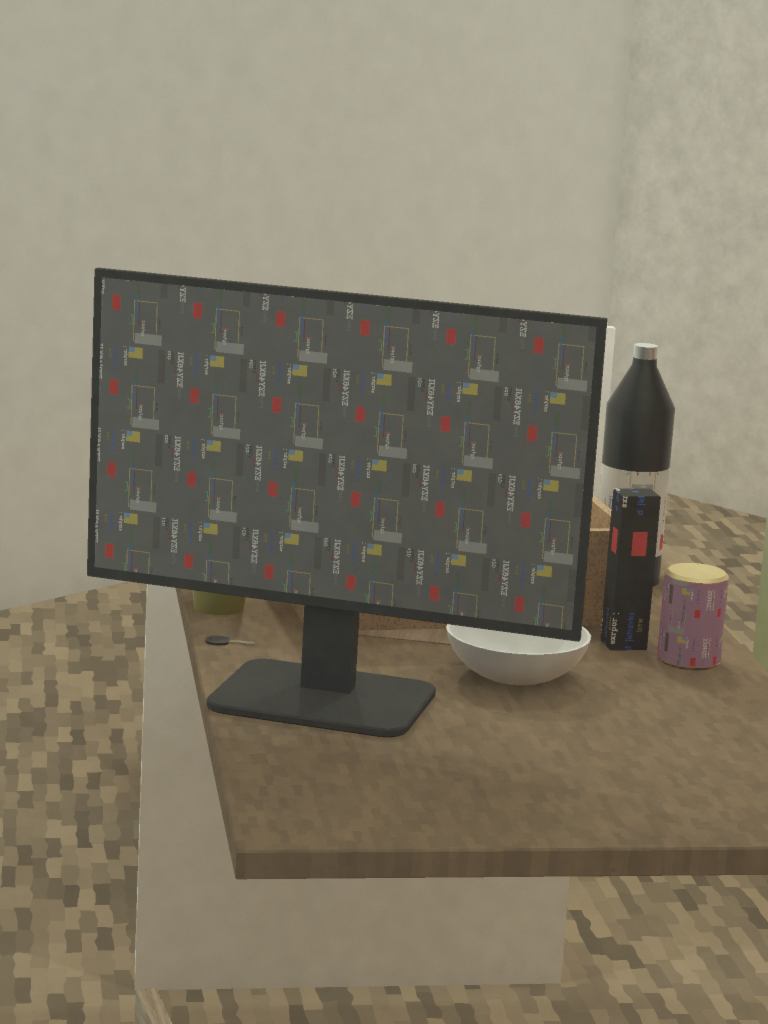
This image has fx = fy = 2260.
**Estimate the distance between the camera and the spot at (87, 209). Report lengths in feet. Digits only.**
17.4

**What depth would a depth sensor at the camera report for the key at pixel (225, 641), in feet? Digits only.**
8.6

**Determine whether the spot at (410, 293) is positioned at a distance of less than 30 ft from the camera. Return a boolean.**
True

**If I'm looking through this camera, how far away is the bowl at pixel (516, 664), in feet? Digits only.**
8.1

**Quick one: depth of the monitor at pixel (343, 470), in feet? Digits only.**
7.8

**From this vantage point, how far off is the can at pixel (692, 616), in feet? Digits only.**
8.5

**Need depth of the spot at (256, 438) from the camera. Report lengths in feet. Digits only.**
7.8

